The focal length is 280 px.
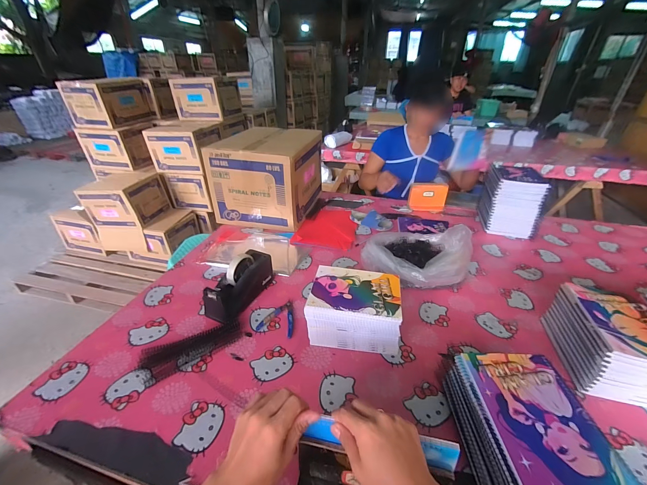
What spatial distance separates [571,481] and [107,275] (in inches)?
110.30

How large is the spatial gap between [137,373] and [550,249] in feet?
4.314

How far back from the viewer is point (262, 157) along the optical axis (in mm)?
949

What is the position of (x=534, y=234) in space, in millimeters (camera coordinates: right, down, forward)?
(807, -30, 1069)

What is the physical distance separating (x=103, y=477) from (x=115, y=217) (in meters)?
2.148

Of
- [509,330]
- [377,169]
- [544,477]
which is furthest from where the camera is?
[377,169]

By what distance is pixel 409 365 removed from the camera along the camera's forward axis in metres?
0.605

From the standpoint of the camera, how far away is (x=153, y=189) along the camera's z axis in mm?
2178

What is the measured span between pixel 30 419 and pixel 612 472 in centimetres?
90.9

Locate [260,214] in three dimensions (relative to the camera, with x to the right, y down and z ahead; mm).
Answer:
(-246, -109, 1088)

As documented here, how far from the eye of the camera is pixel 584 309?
59.3 cm

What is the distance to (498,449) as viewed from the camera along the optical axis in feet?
1.260

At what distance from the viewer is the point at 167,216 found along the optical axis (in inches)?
88.21

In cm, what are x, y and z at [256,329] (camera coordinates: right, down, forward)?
(-16.3, 21.2, 67.9)

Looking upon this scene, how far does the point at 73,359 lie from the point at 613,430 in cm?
107.2

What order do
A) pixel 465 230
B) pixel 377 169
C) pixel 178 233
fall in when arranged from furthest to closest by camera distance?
pixel 178 233, pixel 377 169, pixel 465 230

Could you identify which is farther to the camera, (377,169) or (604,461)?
(377,169)

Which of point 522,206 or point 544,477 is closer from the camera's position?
point 544,477

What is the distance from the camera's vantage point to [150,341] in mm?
653

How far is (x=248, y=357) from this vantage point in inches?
24.30

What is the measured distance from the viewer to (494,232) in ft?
3.582

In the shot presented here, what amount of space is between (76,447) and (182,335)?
0.802ft

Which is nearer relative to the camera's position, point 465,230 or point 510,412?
point 510,412
